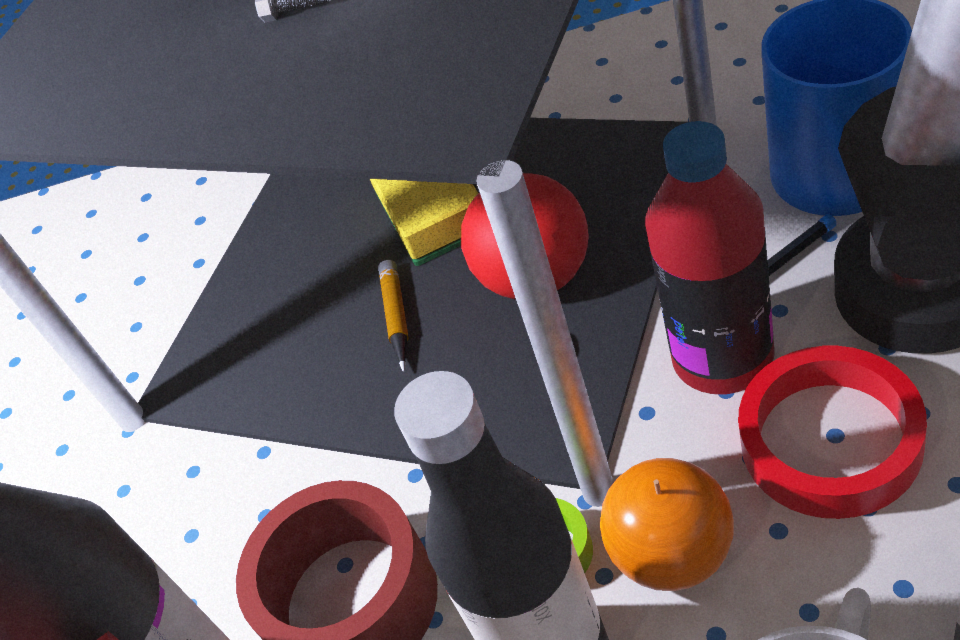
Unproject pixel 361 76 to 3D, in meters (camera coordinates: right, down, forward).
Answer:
(-0.055, -0.113, 0.525)

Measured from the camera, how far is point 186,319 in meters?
0.81

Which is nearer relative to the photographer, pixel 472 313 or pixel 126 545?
pixel 126 545

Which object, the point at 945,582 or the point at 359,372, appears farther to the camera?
the point at 359,372

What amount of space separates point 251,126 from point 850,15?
1.300 feet

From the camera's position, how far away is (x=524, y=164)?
0.82m

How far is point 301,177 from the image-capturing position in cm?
87.9

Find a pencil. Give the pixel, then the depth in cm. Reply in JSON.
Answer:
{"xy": [801, 243], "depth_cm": 71.0}

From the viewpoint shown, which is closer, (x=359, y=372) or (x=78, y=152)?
(x=78, y=152)

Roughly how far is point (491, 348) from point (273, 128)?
0.829ft

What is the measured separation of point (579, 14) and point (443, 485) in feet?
6.88

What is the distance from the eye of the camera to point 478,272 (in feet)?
2.33

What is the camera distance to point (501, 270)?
0.70 m

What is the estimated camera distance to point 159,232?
2.908ft

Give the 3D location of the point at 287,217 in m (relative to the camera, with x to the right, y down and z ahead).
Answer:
(-0.145, -0.077, 0.852)

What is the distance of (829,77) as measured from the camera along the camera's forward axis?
746 mm

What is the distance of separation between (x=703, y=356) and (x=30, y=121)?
0.38 m

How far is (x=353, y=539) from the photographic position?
659 mm
